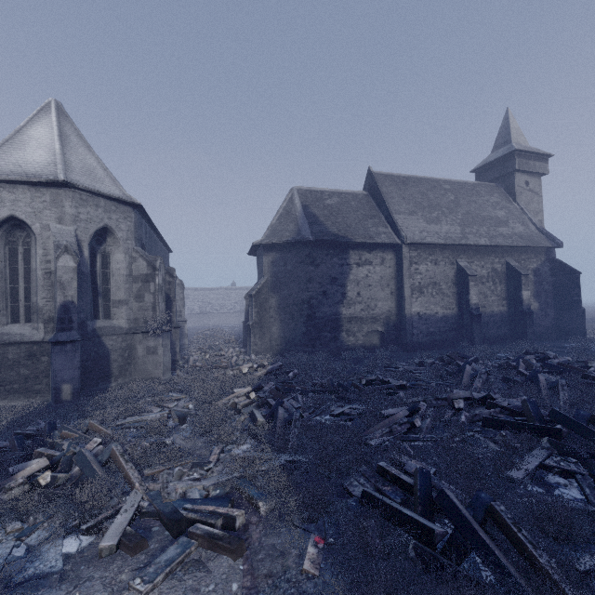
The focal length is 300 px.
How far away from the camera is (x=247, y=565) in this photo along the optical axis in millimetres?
3535

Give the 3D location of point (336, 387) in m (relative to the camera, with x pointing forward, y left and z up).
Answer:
(10.38, -1.35, -3.13)

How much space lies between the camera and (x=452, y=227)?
21.0 meters

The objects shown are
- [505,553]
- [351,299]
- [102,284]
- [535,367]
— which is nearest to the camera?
[505,553]

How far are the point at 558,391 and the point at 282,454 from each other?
26.4 ft

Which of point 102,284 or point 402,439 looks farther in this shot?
point 102,284

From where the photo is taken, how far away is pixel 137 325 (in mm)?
12234

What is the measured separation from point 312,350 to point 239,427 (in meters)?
10.7

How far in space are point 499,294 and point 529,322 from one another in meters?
2.50

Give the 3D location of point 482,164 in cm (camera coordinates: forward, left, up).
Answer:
(2706, -1687, 1214)

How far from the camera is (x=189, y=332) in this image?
4647 centimetres

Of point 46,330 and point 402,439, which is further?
point 46,330

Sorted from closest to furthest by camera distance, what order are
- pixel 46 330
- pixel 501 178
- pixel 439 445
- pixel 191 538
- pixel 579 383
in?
pixel 191 538, pixel 439 445, pixel 579 383, pixel 46 330, pixel 501 178

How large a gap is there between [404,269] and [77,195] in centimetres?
1693

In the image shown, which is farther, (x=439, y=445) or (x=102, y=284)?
(x=102, y=284)

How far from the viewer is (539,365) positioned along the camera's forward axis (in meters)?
10.8

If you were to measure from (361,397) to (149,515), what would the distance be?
6085mm

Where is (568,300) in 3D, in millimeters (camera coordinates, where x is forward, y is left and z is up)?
(21688, -19756, -237)

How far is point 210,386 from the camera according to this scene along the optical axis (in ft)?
33.1

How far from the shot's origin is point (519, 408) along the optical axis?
6848mm

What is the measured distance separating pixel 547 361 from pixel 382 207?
534 inches

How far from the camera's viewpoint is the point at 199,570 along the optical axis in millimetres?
3471

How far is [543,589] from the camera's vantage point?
262 cm
